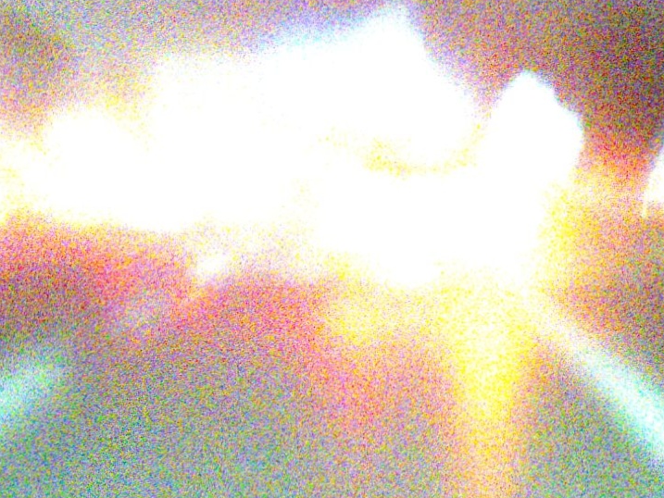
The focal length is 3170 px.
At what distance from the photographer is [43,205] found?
62031mm

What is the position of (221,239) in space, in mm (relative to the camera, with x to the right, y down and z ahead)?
(-1964, -170, 56477)

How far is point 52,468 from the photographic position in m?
14.7

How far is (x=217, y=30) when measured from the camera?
7670cm

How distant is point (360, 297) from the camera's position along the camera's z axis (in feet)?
99.8

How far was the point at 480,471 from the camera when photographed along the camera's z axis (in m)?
14.8

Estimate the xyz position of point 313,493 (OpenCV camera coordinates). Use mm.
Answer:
(-83, 1071, 14007)

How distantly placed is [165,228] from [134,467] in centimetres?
4147

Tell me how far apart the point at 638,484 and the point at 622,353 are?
9135mm

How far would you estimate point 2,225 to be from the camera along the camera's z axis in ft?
175

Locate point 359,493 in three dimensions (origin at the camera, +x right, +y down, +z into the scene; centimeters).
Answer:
(12, 109, 1419)

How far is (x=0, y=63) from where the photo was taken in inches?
2092

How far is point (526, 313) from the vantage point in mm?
30484

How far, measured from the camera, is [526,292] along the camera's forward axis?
100ft
